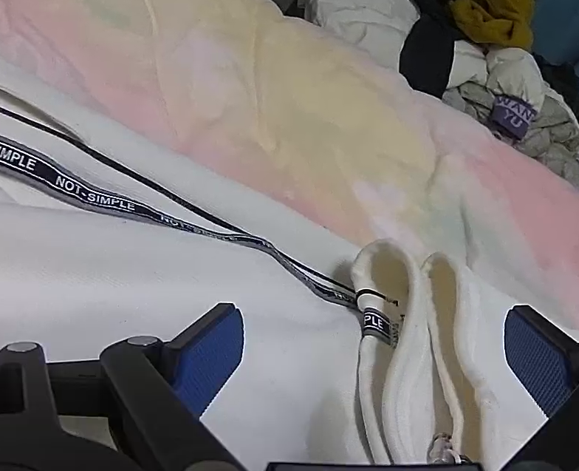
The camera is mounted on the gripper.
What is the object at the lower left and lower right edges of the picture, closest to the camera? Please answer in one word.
Gripper
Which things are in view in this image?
In view are a white garment with a black-and-white lettered strip, a pastel-coloured bedcover, a pile of assorted fabrics, and parts of a dark gripper with blue pads.
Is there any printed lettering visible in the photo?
Yes, there is printed lettering visible in the photo.
depth from camera for the pastel bedcover at pixel (x=259, y=81)
Answer in cm.
49.9 cm
